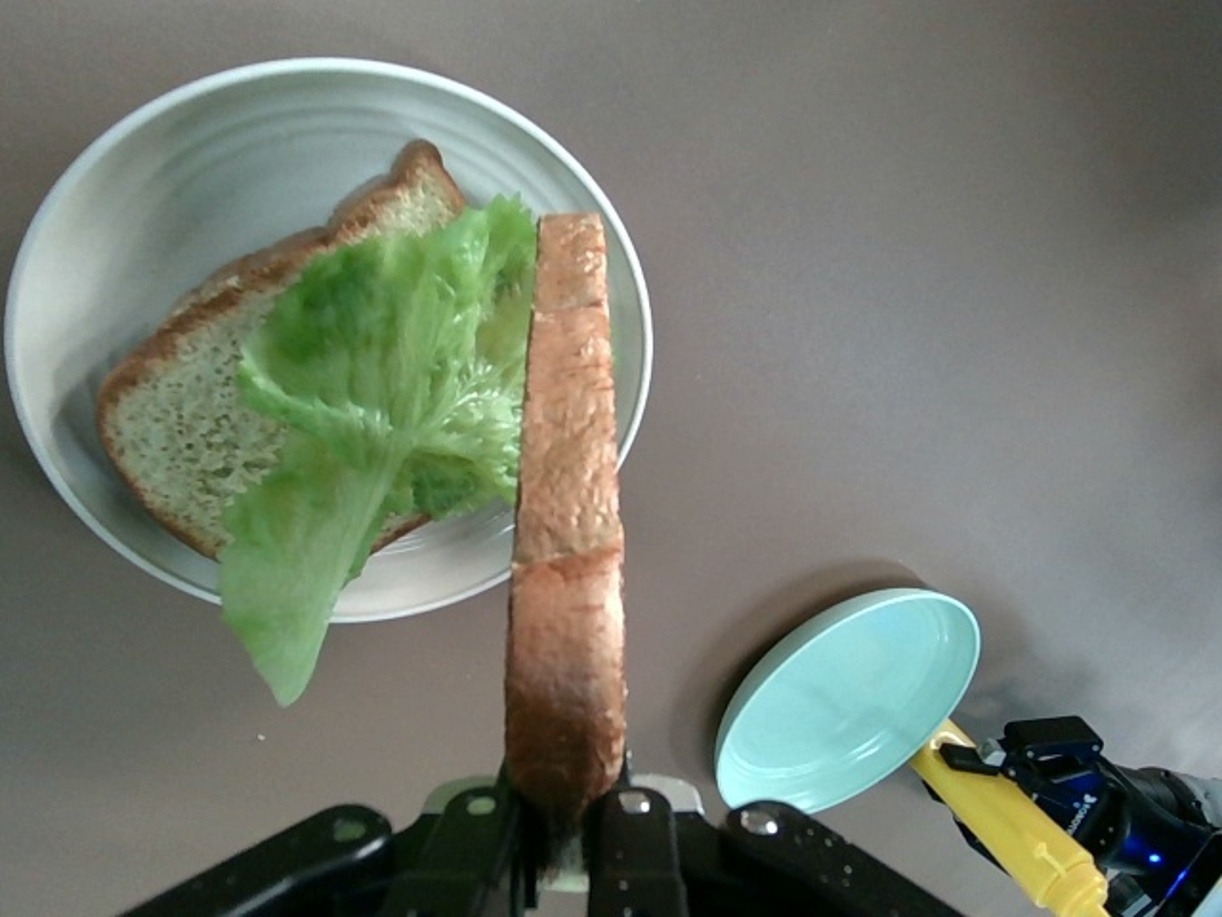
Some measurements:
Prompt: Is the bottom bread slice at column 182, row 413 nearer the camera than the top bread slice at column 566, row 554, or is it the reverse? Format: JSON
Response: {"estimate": "top bread slice"}

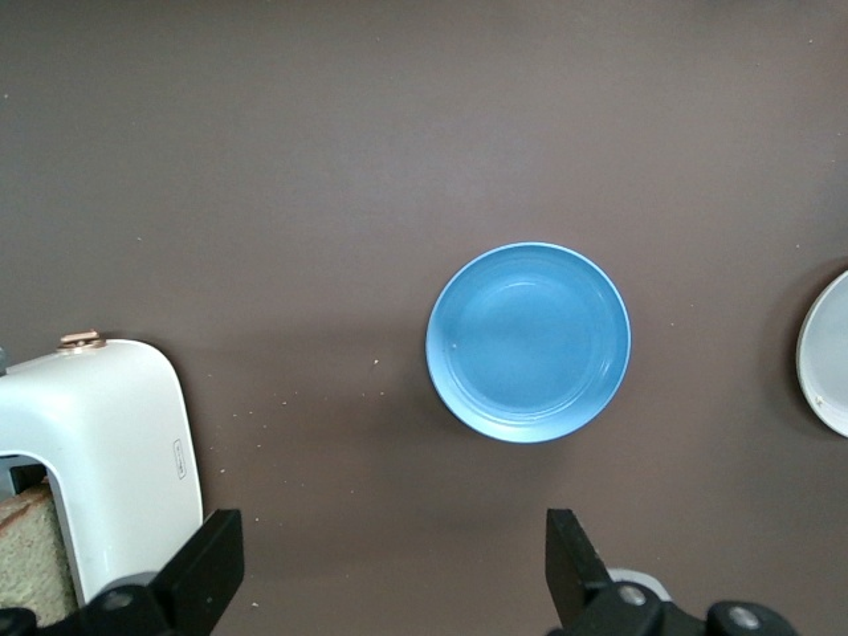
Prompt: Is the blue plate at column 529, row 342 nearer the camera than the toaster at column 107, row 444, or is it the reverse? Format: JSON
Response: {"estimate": "toaster"}

